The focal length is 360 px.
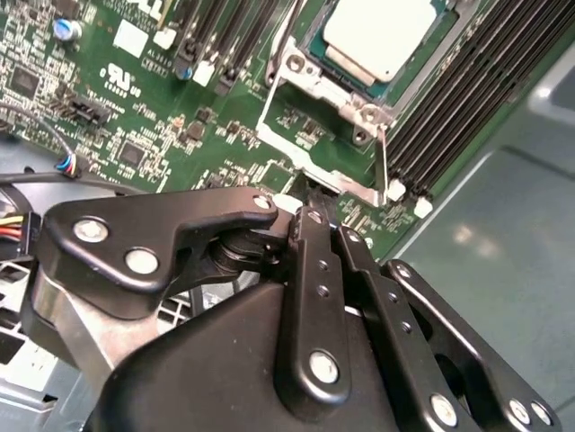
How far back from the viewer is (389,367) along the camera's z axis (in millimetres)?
76

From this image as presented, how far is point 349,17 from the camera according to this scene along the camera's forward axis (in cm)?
16.1

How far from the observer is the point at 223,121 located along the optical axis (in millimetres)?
187

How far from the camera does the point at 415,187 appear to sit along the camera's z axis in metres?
0.20

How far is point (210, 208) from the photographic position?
0.10 metres

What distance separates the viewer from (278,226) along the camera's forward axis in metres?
0.12

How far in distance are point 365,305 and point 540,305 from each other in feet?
0.28

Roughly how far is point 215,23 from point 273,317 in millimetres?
142

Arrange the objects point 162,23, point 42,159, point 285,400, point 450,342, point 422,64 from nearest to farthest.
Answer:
point 285,400
point 450,342
point 162,23
point 422,64
point 42,159

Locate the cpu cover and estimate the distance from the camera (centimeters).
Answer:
(298, 71), 17.2 centimeters

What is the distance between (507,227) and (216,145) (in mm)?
150

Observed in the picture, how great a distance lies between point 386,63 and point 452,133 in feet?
0.19

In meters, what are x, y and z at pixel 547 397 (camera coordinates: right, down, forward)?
(0.088, 0.061, 0.118)

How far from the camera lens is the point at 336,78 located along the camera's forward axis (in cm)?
17.6

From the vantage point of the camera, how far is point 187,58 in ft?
0.51

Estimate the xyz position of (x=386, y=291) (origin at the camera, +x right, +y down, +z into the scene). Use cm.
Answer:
(2.8, 2.1, 9.8)

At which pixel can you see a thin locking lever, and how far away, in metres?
(384, 162), 0.194 metres

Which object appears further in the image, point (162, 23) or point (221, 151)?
point (221, 151)

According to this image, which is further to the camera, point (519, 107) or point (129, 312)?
point (519, 107)
